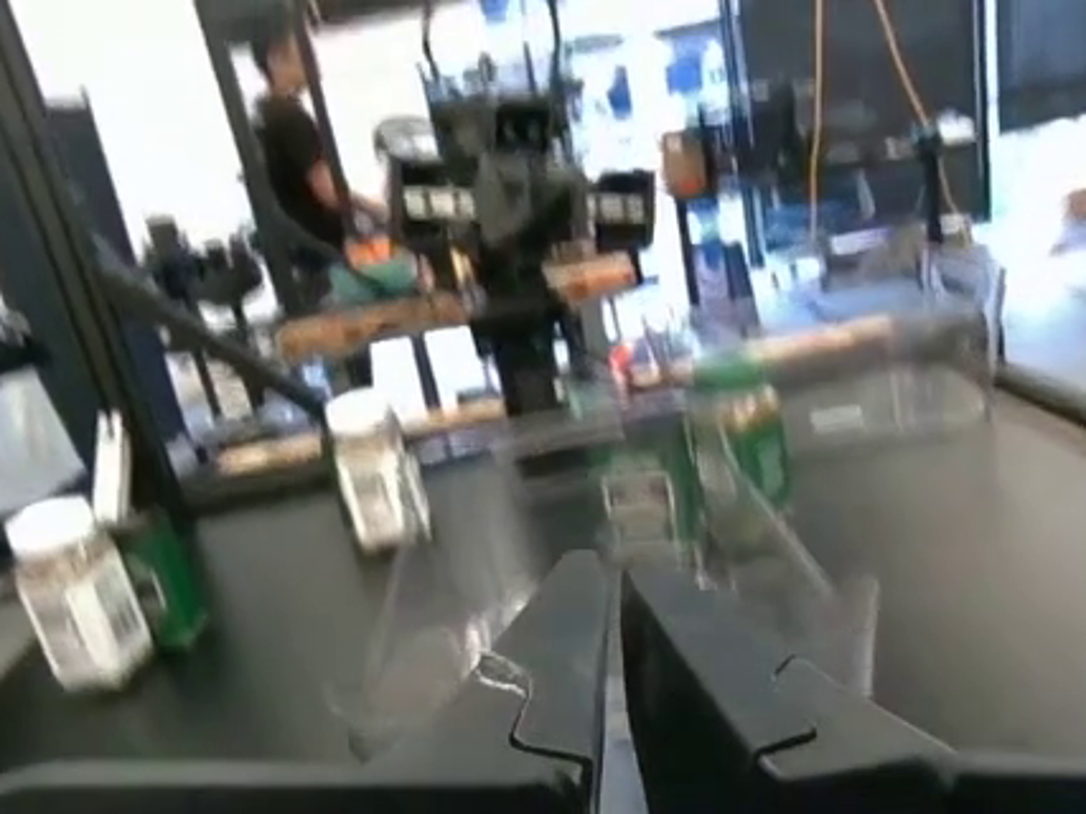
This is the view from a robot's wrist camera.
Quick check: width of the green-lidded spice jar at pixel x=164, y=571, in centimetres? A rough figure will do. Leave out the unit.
3
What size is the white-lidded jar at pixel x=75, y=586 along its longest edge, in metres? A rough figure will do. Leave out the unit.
0.10
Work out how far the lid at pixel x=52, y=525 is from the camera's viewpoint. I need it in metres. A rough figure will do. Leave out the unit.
0.40
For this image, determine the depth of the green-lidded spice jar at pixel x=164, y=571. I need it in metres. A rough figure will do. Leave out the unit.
0.43
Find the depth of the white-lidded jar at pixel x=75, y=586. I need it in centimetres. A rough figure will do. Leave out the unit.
39
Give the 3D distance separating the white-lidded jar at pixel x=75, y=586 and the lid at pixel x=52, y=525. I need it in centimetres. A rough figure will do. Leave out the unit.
3
